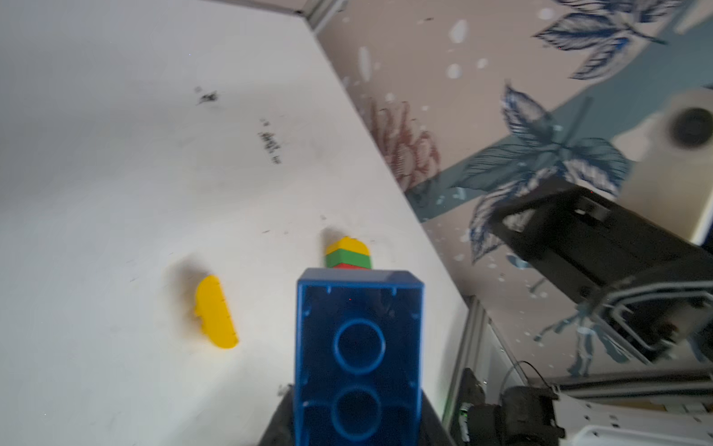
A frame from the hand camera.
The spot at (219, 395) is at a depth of twenty-seven centimetres.
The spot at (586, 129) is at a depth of fifty-two centimetres.
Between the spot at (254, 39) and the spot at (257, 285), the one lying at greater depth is the spot at (254, 39).
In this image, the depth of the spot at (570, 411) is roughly forty-two centimetres.
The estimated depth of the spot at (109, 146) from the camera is twenty-eight centimetres.
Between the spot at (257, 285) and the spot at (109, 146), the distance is nineteen centimetres.
